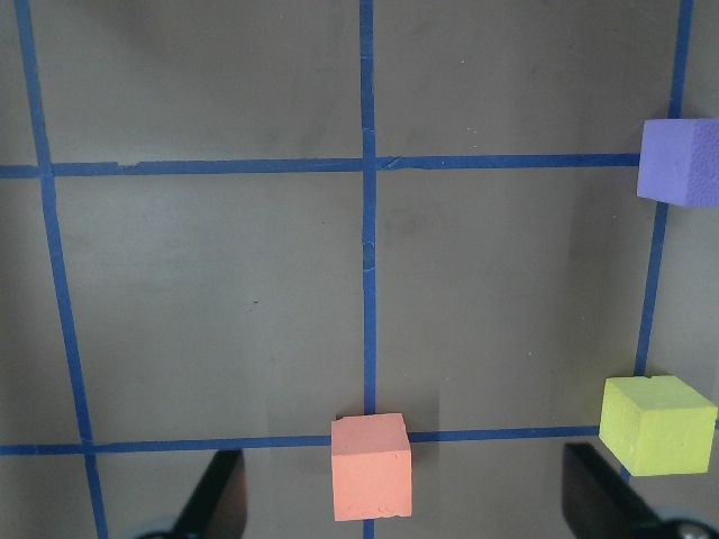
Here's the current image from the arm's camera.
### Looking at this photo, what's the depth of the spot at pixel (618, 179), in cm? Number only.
40.6

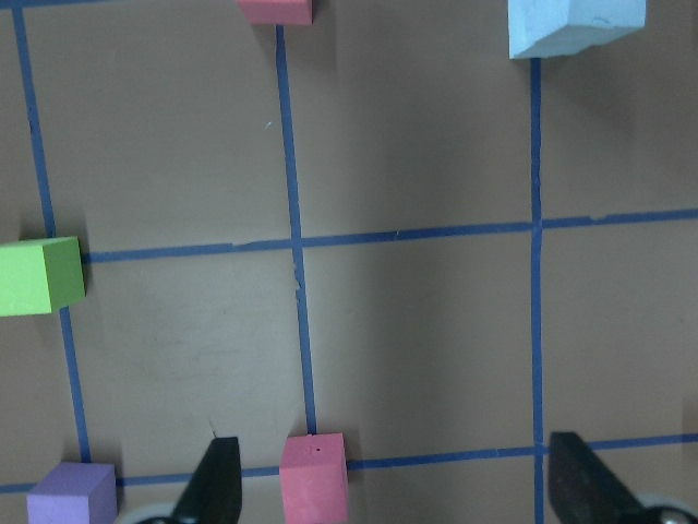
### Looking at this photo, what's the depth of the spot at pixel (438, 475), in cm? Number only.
53.5

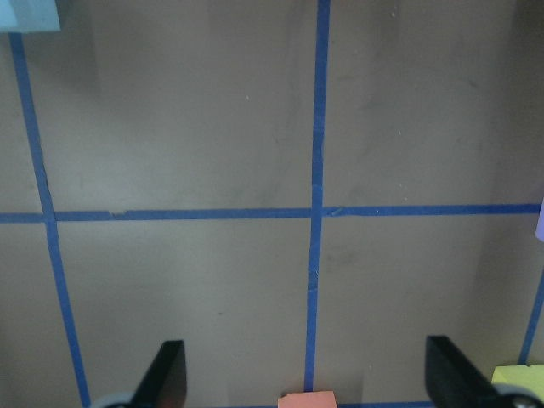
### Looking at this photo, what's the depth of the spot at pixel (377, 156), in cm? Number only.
34.4

